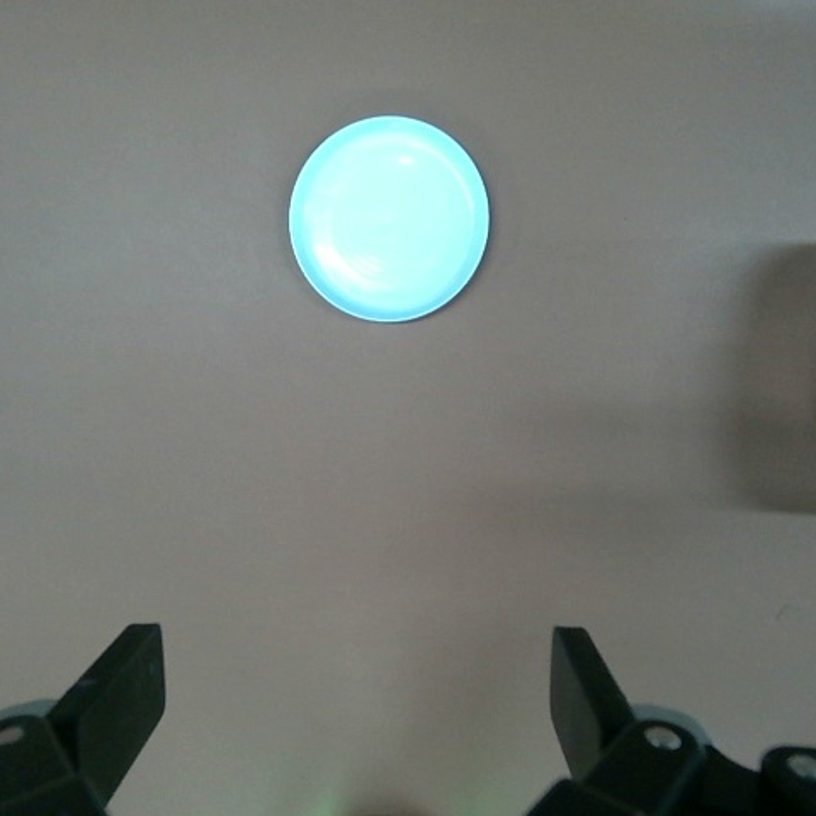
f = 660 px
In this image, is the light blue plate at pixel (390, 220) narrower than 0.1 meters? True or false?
False.

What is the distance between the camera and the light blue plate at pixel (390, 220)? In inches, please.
24.5 inches.

